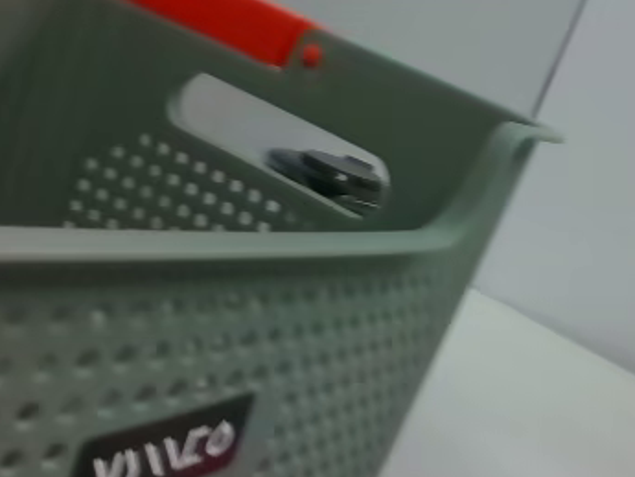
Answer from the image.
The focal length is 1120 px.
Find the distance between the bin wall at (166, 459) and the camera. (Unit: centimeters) In this image, the depth of the bin wall at (166, 459) is roughly 25.7 centimeters.
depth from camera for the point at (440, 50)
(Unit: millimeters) Measured from the camera, the point at (440, 50) is 784 millimeters away.
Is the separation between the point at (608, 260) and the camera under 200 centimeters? Yes
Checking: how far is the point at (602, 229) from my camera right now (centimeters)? The point at (602, 229) lies at roughly 92.3 centimeters from the camera.
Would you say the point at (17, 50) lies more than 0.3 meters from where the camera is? Yes
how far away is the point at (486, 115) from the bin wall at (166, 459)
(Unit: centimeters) A string stretched from the bin wall at (166, 459) to the point at (486, 115) would measure 19.8 centimeters.
